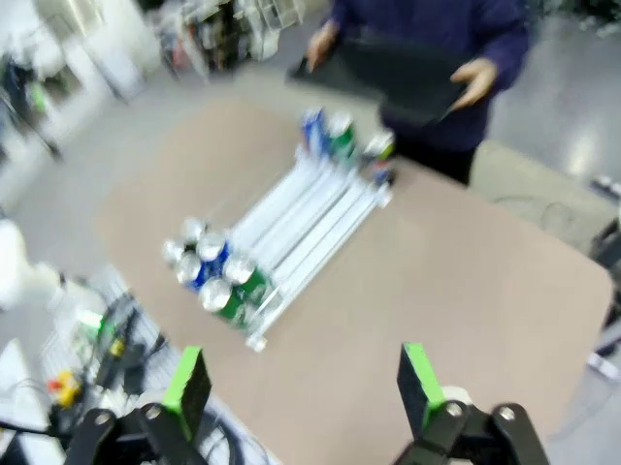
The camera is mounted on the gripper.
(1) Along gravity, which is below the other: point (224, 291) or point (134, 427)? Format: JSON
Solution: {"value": "point (224, 291)"}
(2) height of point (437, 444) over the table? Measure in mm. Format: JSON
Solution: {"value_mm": 462}
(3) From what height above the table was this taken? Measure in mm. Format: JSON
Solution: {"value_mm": 559}
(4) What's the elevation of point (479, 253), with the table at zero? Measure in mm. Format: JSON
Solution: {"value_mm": 0}
